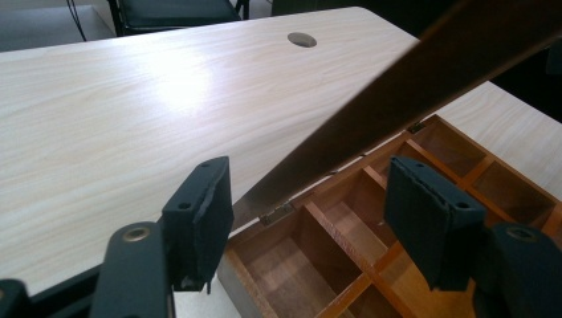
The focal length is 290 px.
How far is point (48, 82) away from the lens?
0.988ft

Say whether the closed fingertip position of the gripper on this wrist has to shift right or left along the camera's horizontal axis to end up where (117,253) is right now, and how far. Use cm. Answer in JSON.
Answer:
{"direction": "left", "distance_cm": 4.4}

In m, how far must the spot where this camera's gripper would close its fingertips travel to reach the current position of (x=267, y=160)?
0.173

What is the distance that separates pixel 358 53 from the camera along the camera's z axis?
47.3 centimetres

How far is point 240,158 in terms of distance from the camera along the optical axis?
280 mm

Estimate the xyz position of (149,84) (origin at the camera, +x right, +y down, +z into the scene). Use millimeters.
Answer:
(-150, -85, 328)

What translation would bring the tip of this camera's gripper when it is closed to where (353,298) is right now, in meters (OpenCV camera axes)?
(0.030, 0.072, 0.047)

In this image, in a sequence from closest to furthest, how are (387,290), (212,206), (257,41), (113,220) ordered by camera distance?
(212,206) → (387,290) → (113,220) → (257,41)

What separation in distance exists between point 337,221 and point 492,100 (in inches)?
15.03

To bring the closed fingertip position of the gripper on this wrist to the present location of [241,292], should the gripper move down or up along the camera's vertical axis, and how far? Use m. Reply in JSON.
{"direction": "down", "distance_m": 0.069}

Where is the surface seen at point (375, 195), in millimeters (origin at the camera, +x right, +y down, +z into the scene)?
(78, 30, 233)

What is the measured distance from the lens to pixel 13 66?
30.8 cm

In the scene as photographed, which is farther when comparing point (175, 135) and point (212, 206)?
point (175, 135)

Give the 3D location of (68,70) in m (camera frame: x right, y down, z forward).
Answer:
(-0.237, -0.098, 0.319)

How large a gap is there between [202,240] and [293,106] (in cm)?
29.1

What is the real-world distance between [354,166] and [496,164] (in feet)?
0.475

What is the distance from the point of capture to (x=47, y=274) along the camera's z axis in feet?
0.608

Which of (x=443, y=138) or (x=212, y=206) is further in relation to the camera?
(x=443, y=138)

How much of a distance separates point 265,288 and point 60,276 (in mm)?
136

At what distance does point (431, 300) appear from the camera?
0.218 m

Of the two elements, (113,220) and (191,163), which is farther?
(191,163)

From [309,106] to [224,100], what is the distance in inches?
4.05

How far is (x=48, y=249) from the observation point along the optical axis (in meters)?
0.195

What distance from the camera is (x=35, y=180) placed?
22.6 cm

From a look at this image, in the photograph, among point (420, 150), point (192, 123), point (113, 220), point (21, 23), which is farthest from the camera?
point (21, 23)

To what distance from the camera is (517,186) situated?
25.4 centimetres

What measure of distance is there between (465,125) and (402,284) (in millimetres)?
275
